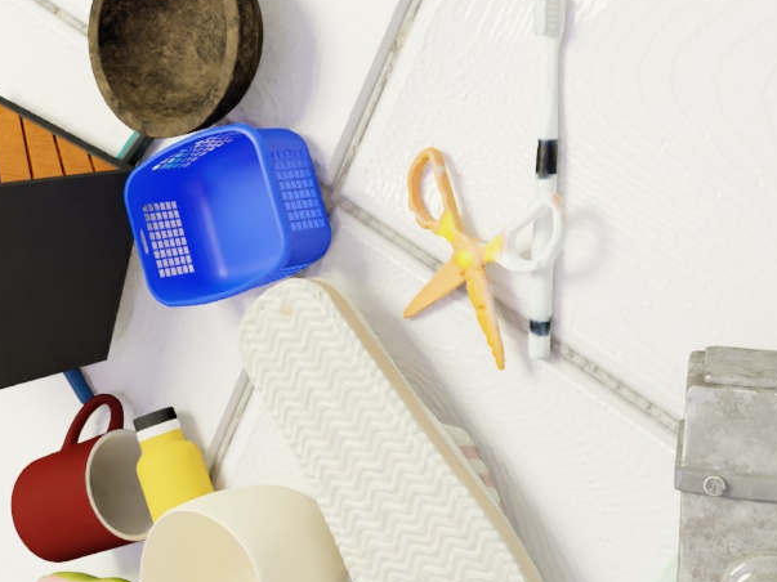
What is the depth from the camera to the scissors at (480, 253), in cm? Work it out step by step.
Edge pixels: (558, 196), (495, 365)
Real span across the view ≈ 9.4 cm
Span in pixels = sqrt((558 - 495)^2 + (365 - 196)^2) = 180 px
Focal length ≈ 1180 px
Depth = focal length * real span / span in pixels = 1180 * 9.4 / 180 = 61.6 cm
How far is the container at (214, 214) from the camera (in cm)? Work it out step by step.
Edge pixels: (135, 244), (321, 187)
Real span across the view ≈ 11.6 cm
Span in pixels = sqrt((321 - 135)^2 + (244 - 187)^2) = 195 px
Depth = focal length * real span / span in pixels = 1180 * 11.6 / 195 = 70.2 cm
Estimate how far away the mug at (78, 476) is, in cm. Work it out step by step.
Edge pixels: (92, 396), (92, 555)
Real span across the view ≈ 10.7 cm
Span in pixels = 555 - 396 = 159 px
Depth = focal length * real span / span in pixels = 1180 * 10.7 / 159 = 79.4 cm
